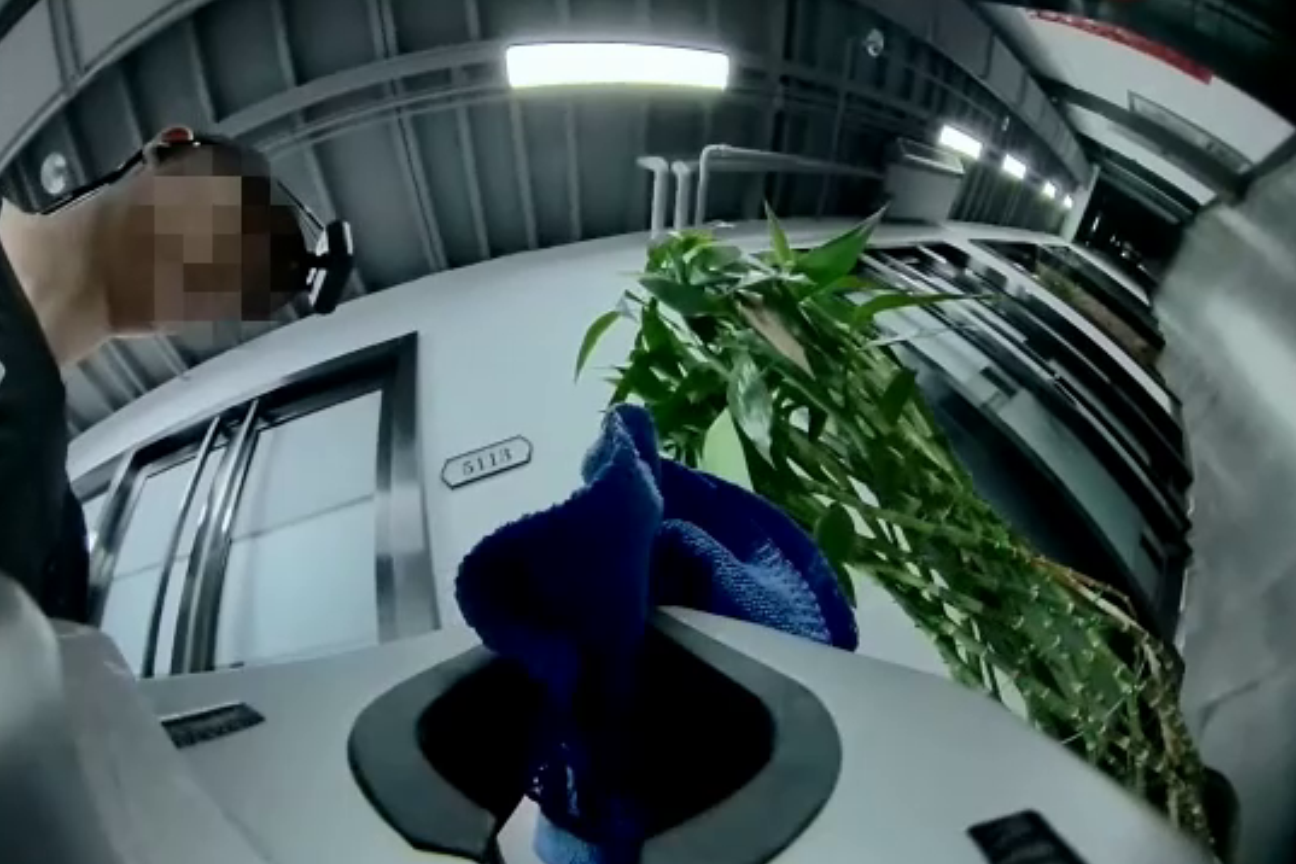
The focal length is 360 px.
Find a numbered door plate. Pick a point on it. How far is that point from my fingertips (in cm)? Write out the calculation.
Where the fingertips would meet: at (582, 595), depth ≈ 10.7 cm
Numbered door plate: at (505, 454), depth ≈ 102.2 cm
Forward = object depth - fingertip depth = 102.2 - 10.7 = 91.5 cm
Right of the fingertips ≈ -27.7 cm
Down from the fingertips ≈ 3.8 cm
Total distance = √(forward² + right² + down²) = √(91.5² + (-27.7)² + 3.8²) = 95.7 cm
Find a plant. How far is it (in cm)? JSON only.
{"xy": [763, 343], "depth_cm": 42.2}
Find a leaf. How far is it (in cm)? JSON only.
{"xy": [746, 389], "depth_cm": 37.0}
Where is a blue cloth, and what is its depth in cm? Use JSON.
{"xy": [561, 592], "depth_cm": 7.8}
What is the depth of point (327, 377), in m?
1.355
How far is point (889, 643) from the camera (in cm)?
61.3
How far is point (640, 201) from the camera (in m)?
2.144
